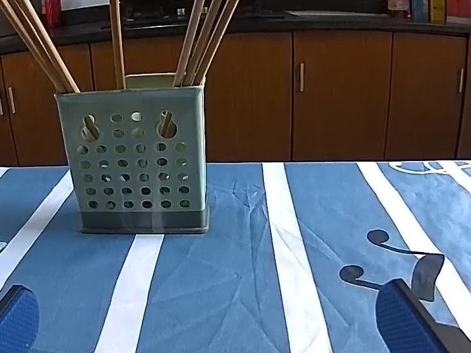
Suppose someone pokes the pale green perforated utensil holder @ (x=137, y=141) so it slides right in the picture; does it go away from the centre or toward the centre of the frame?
toward the centre
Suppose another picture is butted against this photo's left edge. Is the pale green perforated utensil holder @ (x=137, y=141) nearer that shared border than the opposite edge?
yes
